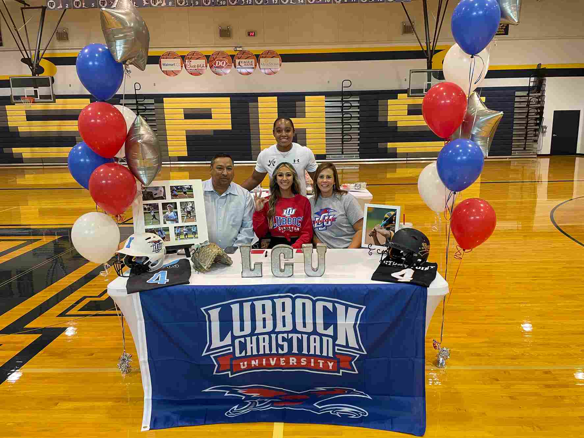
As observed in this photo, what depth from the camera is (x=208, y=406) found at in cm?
279

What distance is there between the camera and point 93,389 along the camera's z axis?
3084 millimetres

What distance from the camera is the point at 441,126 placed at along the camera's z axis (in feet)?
9.58

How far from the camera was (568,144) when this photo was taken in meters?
15.7

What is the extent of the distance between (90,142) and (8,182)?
448 inches

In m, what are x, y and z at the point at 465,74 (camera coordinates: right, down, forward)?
(1.20, -0.99, 2.98)

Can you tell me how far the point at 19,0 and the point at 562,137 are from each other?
60.6ft

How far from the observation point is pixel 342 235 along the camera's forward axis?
147 inches

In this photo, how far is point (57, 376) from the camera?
3.25 meters

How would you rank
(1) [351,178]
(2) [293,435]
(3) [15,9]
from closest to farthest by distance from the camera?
(2) [293,435] < (1) [351,178] < (3) [15,9]

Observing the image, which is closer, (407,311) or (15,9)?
(407,311)

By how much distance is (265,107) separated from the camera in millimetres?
14953

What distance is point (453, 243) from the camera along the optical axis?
6.29 metres

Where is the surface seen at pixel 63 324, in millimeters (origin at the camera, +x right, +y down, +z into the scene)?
(-2150, 994, 4062)

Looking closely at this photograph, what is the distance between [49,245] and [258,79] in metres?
10.2

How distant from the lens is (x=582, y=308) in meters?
4.14

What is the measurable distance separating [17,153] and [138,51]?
15.6m

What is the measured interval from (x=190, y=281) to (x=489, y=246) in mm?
4863

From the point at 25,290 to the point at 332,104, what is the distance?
39.1 feet

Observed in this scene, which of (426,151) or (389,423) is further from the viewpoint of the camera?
(426,151)

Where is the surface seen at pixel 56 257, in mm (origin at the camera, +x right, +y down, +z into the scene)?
(-3256, 529, 5973)

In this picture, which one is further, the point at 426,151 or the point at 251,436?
the point at 426,151

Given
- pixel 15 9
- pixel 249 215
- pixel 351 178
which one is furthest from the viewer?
pixel 15 9
